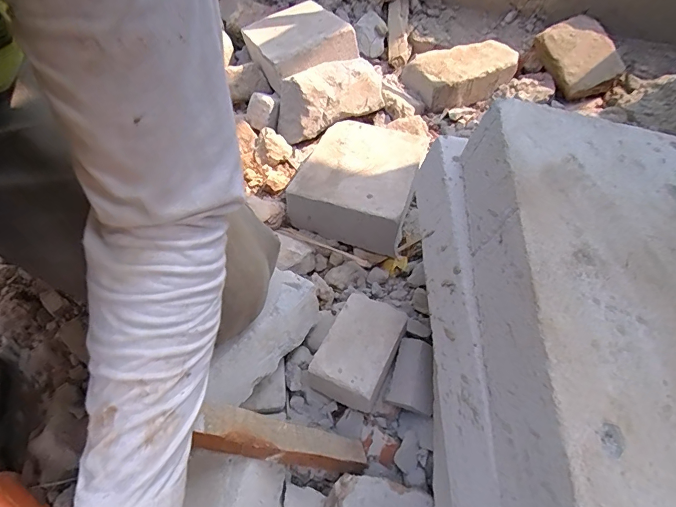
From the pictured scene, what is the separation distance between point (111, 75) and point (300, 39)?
65.7 centimetres

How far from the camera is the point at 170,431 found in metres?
0.267

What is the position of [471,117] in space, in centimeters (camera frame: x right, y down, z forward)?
(26.3, -26.9, 81.3)

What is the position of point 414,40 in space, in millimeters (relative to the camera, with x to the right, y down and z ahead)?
(174, -482, 934)

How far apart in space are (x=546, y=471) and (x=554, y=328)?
0.266ft

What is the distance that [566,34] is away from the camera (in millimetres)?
839

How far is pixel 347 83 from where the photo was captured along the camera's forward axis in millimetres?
717

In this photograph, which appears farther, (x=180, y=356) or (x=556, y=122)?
(x=556, y=122)

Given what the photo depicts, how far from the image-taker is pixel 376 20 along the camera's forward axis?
95.1 centimetres

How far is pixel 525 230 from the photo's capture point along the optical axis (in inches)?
11.58

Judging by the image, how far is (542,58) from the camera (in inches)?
33.81

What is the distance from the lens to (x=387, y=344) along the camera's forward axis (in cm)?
45.9

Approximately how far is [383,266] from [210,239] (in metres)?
0.365

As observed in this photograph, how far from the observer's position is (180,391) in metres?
0.270

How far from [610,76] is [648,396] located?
2.579 ft

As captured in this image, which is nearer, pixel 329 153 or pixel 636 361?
pixel 636 361

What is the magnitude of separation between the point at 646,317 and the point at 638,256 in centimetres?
5.2

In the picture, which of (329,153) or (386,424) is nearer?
(386,424)

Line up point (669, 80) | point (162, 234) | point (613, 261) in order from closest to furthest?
point (162, 234)
point (613, 261)
point (669, 80)

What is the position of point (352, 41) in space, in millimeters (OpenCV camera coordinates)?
(27, -390, 757)

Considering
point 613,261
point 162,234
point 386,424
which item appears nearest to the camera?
point 162,234

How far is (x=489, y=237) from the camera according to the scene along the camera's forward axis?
0.345 meters

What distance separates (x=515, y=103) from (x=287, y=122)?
44.5 cm
